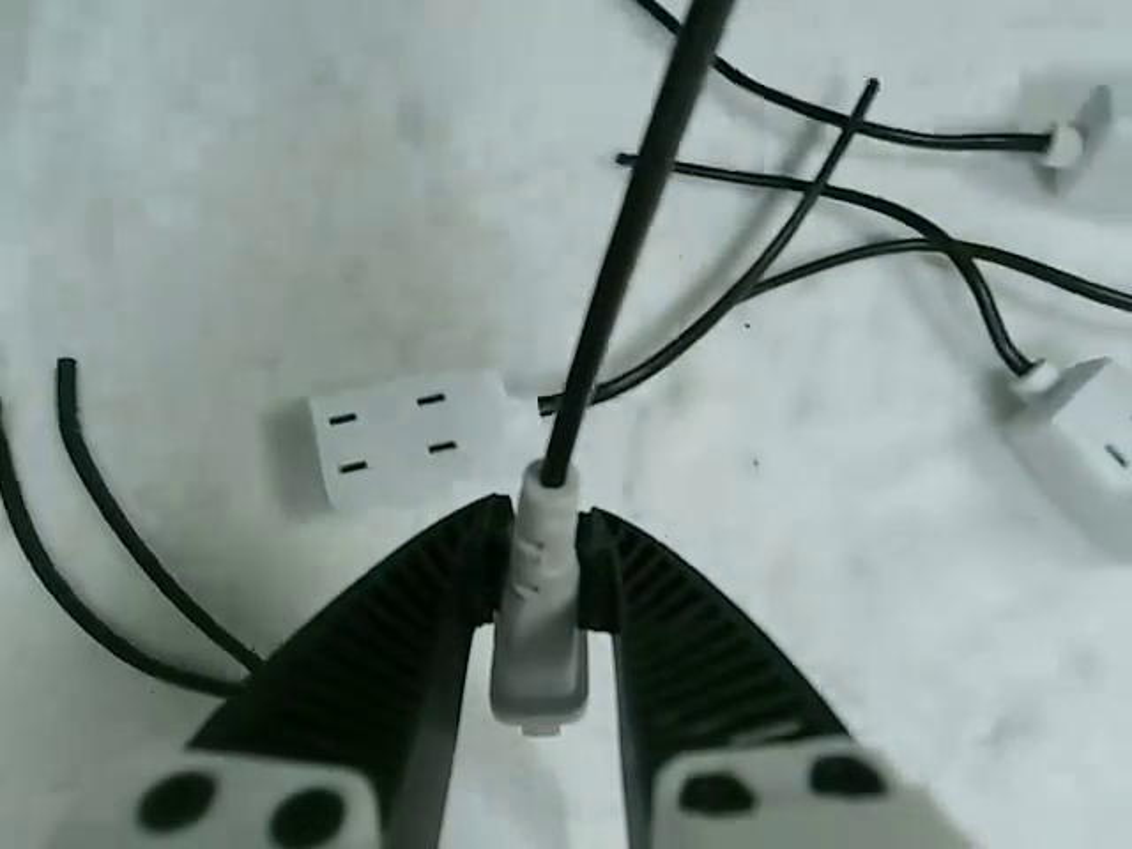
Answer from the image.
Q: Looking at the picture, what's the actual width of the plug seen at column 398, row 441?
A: 32 millimeters
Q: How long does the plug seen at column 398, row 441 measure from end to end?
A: 60 millimeters
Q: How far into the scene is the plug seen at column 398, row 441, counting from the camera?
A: 214 millimeters
